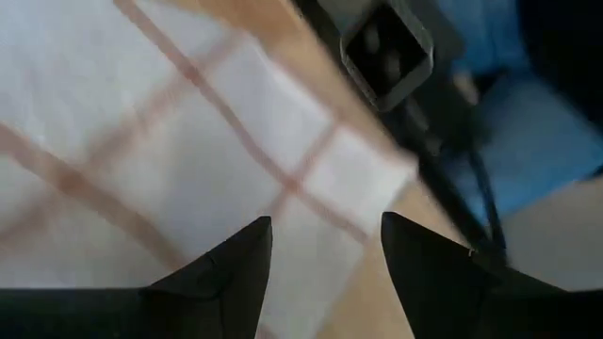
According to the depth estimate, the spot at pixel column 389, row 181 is 0.16 m from the camera.
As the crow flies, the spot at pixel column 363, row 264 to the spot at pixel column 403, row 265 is 0.05 m.
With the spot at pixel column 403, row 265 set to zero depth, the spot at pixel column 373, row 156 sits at 0.07 m.
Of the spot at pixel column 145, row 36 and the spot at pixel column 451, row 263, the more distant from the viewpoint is the spot at pixel column 145, row 36.
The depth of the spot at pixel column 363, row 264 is 0.14 m.
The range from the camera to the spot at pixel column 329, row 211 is 0.14 m.
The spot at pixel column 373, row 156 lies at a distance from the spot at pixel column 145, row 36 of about 0.13 m.
